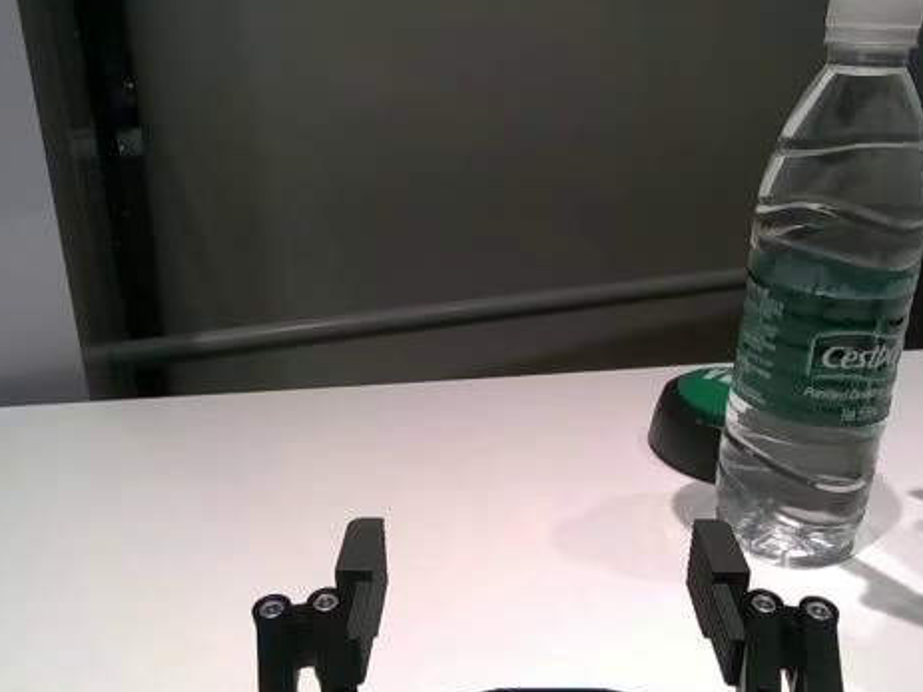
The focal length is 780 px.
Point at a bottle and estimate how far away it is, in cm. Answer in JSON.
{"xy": [822, 312], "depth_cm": 27.9}
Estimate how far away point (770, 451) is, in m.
0.305
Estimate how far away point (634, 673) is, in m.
0.263
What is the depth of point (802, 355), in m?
0.287
